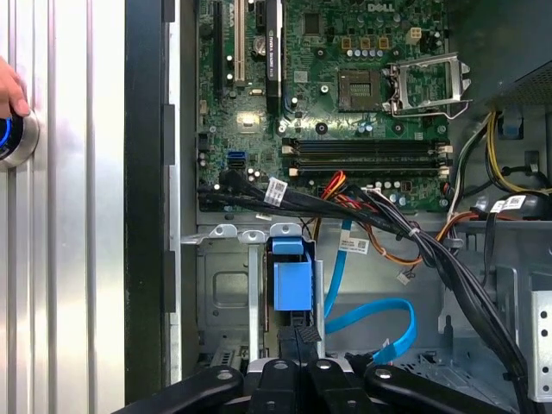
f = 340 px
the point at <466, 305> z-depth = 23 cm
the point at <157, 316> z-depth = 17 cm
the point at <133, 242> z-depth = 17 cm
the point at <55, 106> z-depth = 35 cm
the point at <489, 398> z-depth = 27 cm
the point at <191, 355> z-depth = 29 cm
